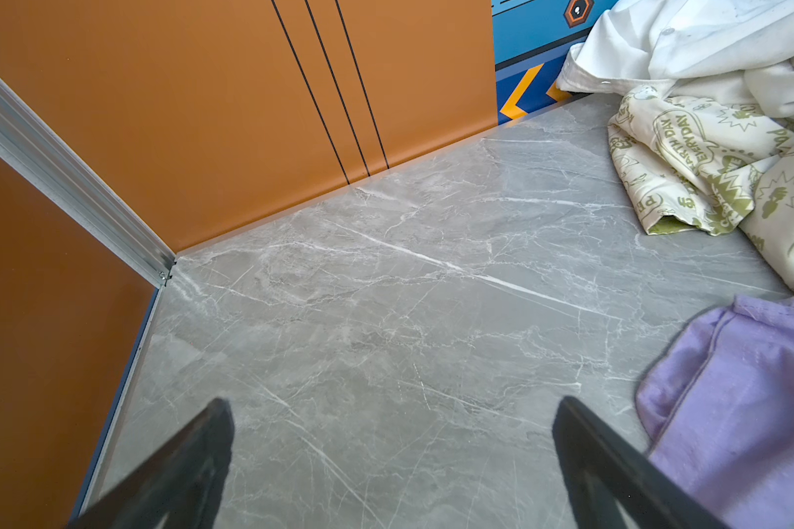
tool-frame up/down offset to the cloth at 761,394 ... Down: 10 cm.
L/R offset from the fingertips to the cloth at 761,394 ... Right: 24 cm.
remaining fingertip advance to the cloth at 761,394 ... 8 cm.
